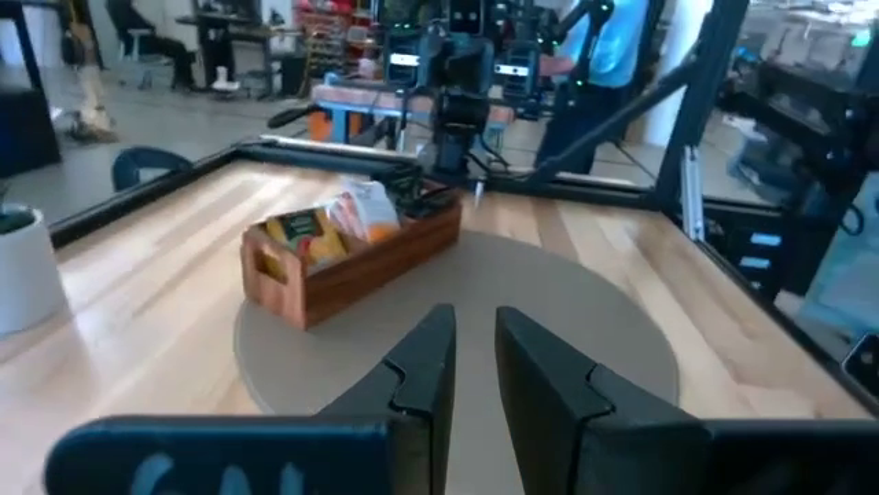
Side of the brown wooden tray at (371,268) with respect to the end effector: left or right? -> Left.
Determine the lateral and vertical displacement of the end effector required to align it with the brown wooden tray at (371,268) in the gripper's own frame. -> Left 8.0 cm / down 10.5 cm.
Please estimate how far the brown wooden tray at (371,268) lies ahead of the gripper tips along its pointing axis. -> 29.9 cm.
